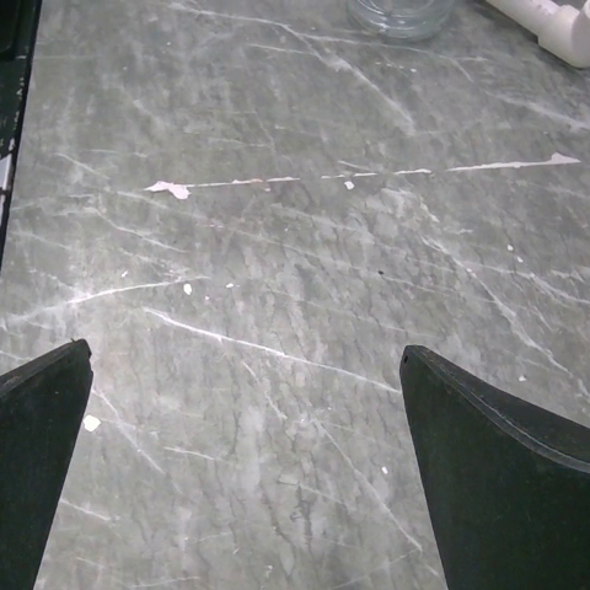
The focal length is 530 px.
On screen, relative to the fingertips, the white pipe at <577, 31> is higher.
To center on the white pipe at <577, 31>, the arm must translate right.
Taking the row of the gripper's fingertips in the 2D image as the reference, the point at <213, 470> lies below it.
